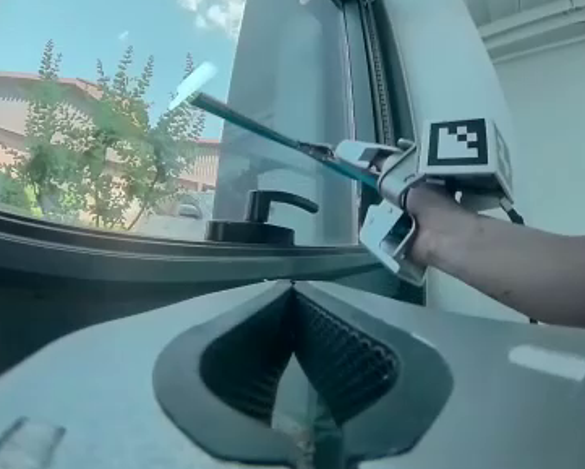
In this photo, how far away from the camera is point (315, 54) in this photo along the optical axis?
0.525 meters

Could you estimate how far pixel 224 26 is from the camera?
1.108 ft

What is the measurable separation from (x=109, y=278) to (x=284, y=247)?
0.176 metres

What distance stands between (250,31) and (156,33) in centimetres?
20.6

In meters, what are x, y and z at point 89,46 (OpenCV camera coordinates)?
(-0.278, -0.229, 0.202)

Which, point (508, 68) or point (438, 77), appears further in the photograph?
point (508, 68)

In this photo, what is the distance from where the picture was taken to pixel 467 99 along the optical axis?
43.5 centimetres

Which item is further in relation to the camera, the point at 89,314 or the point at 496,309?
the point at 496,309

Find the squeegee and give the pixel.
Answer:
(253,129)

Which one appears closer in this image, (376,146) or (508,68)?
(376,146)

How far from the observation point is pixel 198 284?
0.181 m

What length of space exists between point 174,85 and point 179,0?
0.534ft

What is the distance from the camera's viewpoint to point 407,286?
0.513 m

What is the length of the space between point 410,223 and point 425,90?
50.1cm

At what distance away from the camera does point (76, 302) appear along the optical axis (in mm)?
119

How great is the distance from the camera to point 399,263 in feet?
0.731

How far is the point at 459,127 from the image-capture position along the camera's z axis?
17.9 centimetres

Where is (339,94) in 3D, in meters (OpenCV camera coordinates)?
(0.136, -0.384, 0.597)
